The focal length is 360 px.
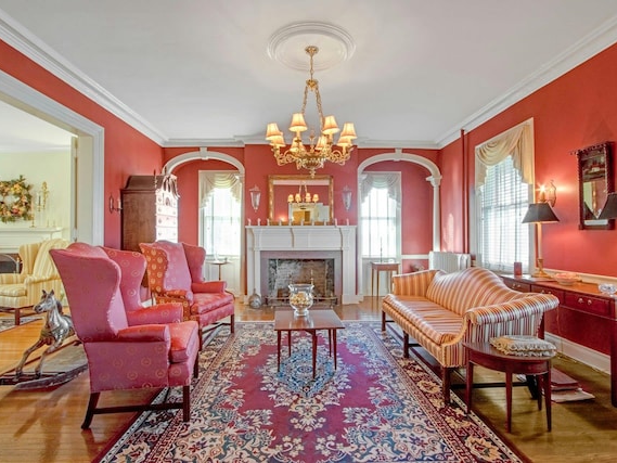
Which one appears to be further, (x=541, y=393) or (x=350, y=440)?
(x=541, y=393)

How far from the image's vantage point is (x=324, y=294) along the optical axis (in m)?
6.69

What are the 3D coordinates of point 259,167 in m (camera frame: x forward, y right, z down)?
(6.56, -0.90, -1.17)

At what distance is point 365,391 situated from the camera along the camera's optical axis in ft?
9.46

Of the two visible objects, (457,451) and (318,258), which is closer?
(457,451)

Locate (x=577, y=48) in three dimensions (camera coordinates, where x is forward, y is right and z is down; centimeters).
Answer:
(338, 252, -172)

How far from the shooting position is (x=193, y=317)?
3898 mm

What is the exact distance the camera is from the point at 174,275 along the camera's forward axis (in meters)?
4.26

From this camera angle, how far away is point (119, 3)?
271 centimetres

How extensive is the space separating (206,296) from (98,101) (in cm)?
280

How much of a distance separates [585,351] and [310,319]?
2.66 m

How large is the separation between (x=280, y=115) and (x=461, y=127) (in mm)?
2967

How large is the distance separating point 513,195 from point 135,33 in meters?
4.72

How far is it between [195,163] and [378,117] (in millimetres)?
4147

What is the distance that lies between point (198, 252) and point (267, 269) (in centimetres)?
197

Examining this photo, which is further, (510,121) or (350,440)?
(510,121)

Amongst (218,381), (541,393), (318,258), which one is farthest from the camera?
(318,258)

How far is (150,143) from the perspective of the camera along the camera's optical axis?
619cm

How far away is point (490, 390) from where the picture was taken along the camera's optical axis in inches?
114

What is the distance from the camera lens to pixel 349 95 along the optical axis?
180 inches

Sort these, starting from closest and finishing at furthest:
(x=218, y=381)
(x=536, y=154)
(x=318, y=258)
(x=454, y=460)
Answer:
(x=454, y=460) → (x=218, y=381) → (x=536, y=154) → (x=318, y=258)

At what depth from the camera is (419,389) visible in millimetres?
2916

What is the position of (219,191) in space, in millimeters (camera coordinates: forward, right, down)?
(7743, -1930, -870)
